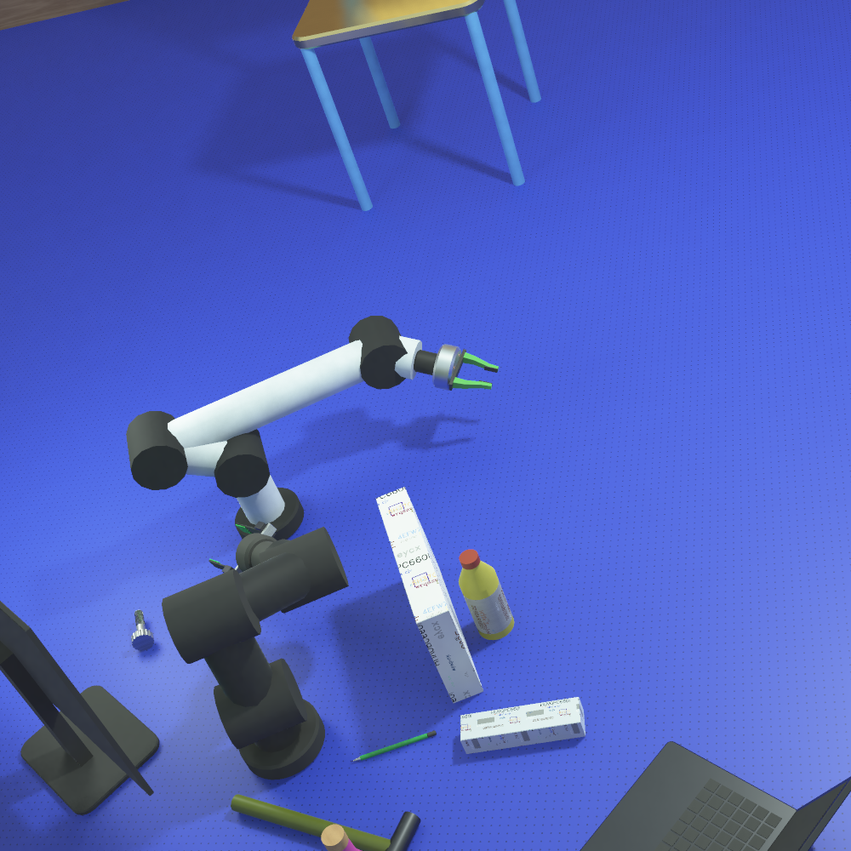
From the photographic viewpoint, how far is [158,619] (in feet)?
7.740

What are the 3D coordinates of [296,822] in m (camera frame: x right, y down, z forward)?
(-0.187, 0.575, 1.925)

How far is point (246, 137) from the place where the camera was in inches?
145.40

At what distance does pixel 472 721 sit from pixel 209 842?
0.431 metres

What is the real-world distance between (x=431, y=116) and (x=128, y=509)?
1.422 metres

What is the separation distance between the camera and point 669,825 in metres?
1.763

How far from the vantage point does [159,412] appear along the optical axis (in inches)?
91.07

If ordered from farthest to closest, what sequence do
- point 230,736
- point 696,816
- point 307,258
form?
point 307,258
point 230,736
point 696,816

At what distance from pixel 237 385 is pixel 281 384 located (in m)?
0.498

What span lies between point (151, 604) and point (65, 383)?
825mm

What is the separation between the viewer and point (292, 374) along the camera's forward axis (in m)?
2.355

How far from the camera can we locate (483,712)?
1957 mm

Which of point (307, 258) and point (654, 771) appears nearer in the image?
point (654, 771)

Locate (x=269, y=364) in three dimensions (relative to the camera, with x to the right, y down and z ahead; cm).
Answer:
(-33.4, -13.0, 284.4)

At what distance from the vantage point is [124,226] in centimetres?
351.0

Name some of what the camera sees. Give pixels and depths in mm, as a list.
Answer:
- box [429, 596]: 1940 mm

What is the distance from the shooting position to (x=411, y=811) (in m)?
1.910

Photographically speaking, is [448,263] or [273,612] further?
[448,263]
